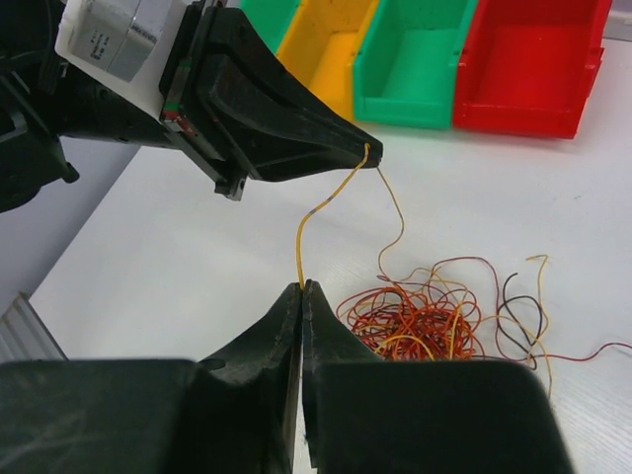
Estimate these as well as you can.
* **nearest pick (the point at (x=236, y=167), the point at (x=447, y=190)):** The point at (x=236, y=167).
* **nearest pick (the point at (x=119, y=315), the point at (x=28, y=301)):** The point at (x=119, y=315).
* **nearest pick (the point at (x=24, y=293), the point at (x=262, y=307)):** The point at (x=262, y=307).
* **the point at (x=581, y=399) distance to camera:** 12.6 inches.
* **Euclidean distance the point at (x=581, y=399) to the point at (x=262, y=307):** 12.9 inches.
